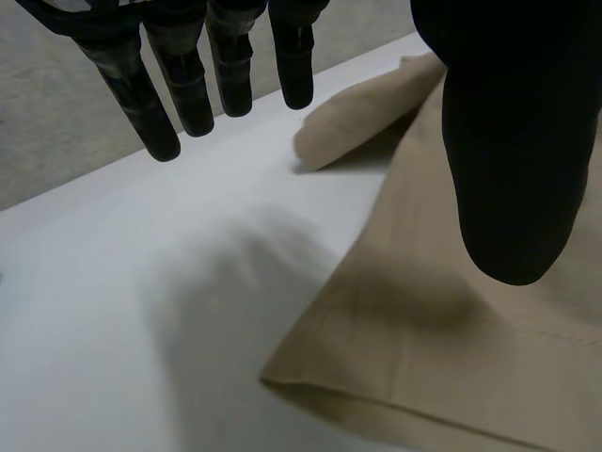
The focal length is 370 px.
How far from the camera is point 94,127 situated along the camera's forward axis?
0.526 meters

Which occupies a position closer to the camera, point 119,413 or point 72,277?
point 119,413

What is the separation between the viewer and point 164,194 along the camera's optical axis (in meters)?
0.443

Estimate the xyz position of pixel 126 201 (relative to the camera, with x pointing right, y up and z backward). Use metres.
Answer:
(-0.214, 0.034, -0.448)

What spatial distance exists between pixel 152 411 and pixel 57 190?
1.314 feet

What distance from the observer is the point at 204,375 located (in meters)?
0.257

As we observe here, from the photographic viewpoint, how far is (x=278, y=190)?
40.5 centimetres

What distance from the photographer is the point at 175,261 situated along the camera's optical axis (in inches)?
13.68

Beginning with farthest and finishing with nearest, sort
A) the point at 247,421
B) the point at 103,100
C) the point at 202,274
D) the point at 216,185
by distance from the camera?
1. the point at 103,100
2. the point at 216,185
3. the point at 202,274
4. the point at 247,421

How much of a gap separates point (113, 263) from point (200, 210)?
101 mm

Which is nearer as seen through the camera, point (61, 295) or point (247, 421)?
point (247, 421)

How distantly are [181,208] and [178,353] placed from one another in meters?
0.185

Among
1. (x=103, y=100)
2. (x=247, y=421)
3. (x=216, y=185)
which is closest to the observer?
(x=247, y=421)

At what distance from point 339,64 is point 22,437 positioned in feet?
2.311

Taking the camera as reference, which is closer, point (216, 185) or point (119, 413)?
point (119, 413)

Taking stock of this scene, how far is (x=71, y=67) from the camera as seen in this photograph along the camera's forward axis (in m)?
0.490

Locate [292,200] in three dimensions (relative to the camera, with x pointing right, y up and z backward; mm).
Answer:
(-10, 30, -387)

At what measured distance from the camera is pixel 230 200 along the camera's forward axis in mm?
406

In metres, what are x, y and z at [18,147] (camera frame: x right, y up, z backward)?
(-0.377, 0.109, -0.486)

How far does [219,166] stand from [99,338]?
248 mm

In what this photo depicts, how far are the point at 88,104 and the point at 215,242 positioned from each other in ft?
1.073

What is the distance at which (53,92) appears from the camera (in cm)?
48.8

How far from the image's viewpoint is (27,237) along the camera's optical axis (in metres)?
0.427
